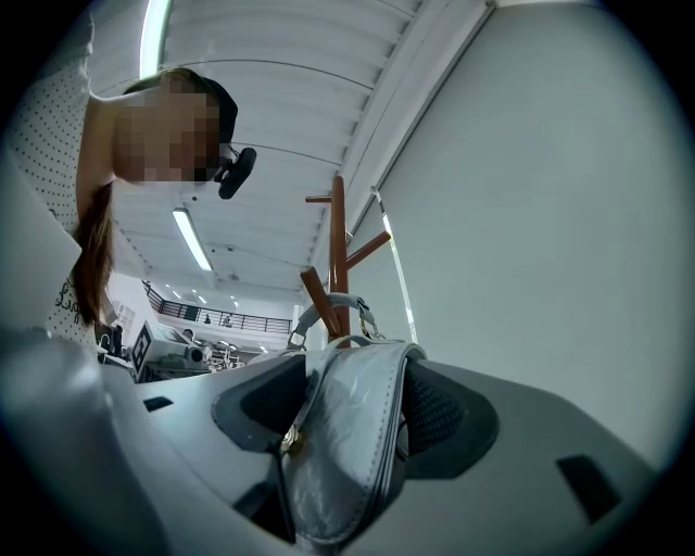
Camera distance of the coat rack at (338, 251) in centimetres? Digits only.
28.0
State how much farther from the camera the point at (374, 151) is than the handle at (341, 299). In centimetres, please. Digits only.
86.8
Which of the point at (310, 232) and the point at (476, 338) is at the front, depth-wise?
point at (476, 338)
